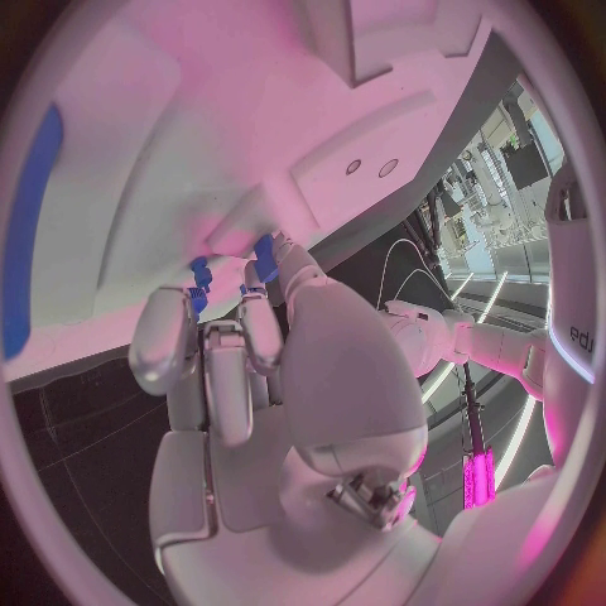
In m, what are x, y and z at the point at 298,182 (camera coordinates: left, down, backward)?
(-0.001, -0.059, -0.094)

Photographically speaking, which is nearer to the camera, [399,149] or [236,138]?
[236,138]

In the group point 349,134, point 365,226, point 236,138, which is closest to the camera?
point 236,138

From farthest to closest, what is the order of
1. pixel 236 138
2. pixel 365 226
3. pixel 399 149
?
pixel 365 226, pixel 399 149, pixel 236 138

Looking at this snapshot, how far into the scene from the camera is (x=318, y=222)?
16.7cm

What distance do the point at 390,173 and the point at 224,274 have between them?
0.189 m

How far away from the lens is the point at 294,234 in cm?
16.3

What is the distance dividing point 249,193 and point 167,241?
0.173 feet

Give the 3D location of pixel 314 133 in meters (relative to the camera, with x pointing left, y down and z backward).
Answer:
(-0.009, -0.071, -0.072)

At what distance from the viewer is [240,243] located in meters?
0.119

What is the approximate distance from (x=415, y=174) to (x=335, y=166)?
0.187m

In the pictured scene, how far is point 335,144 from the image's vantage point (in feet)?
0.266

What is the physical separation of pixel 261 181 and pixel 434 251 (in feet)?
2.409

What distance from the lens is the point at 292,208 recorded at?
124mm

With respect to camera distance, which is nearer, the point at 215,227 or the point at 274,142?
the point at 274,142

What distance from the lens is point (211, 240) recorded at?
0.334 feet

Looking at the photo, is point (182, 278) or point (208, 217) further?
point (182, 278)

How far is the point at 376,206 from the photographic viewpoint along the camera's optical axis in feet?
0.768

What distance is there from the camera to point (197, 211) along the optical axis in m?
0.076

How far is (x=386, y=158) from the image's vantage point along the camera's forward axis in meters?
0.107

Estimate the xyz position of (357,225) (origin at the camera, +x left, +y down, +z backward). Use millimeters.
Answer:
(-107, -110, -278)

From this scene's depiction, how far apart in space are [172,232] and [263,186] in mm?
56

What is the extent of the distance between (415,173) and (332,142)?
0.618 ft
